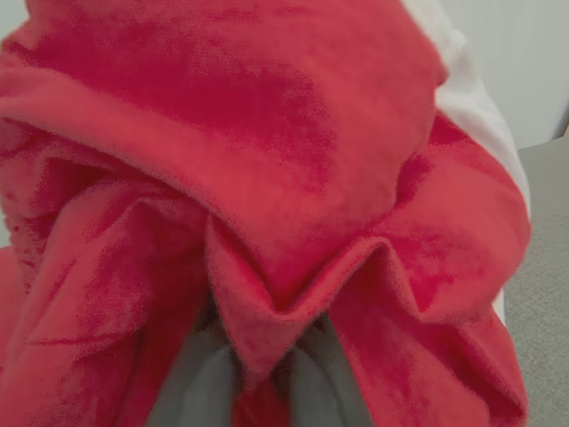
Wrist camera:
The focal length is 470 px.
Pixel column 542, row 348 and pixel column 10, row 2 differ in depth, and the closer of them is pixel column 542, row 348.
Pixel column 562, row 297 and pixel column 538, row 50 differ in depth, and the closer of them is pixel column 562, row 297.
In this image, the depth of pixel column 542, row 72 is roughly 851 mm.
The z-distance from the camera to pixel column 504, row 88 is 807 mm.
